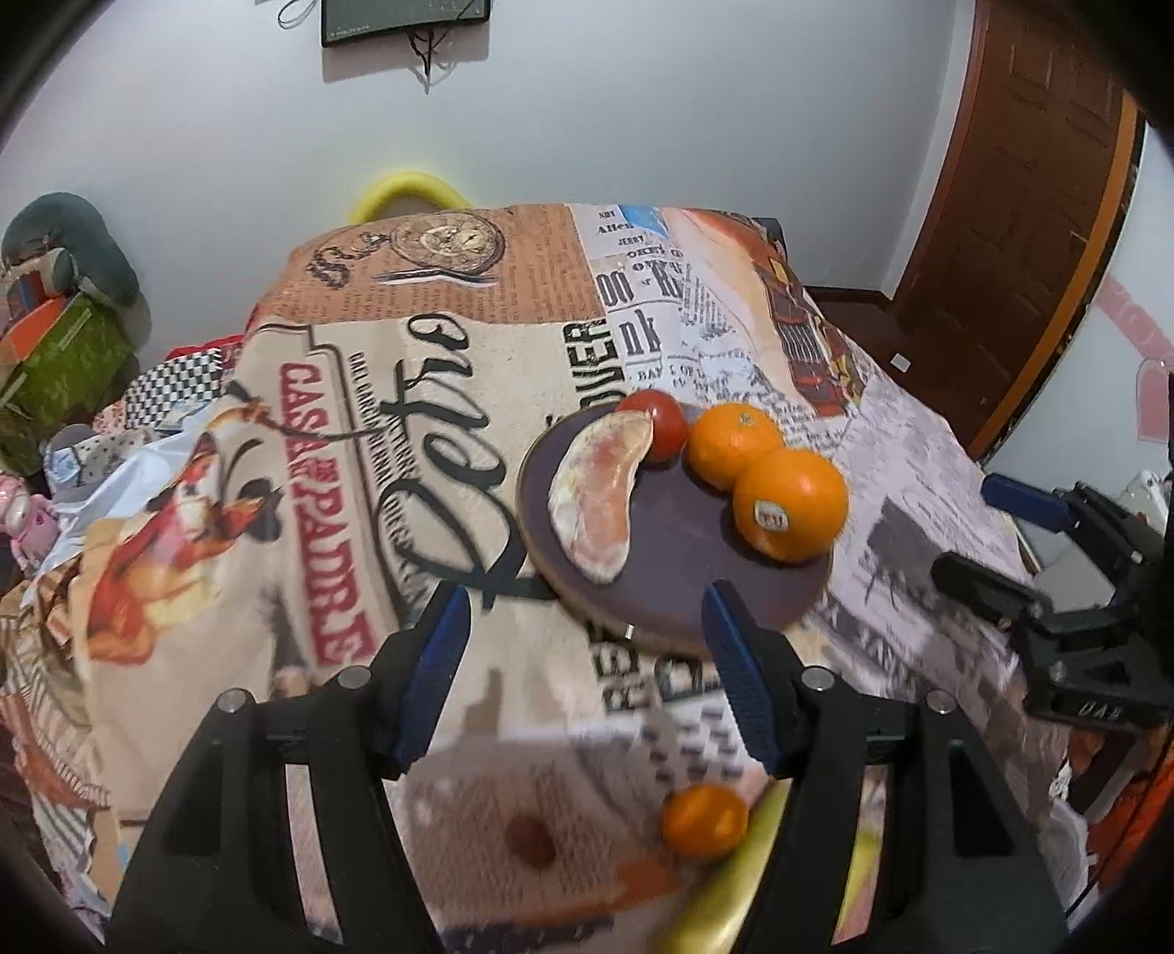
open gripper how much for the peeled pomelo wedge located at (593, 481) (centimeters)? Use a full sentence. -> The real width of the peeled pomelo wedge located at (593, 481) is roughly 4 centimeters.
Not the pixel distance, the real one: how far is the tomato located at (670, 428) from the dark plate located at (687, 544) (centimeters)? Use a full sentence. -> Taking depth into account, the tomato located at (670, 428) and the dark plate located at (687, 544) are 7 centimeters apart.
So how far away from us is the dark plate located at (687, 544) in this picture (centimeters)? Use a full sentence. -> The depth of the dark plate located at (687, 544) is 26 centimeters.
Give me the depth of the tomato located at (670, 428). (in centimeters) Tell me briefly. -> The depth of the tomato located at (670, 428) is 28 centimeters.
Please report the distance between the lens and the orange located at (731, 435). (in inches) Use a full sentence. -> The distance from the camera to the orange located at (731, 435) is 10 inches.
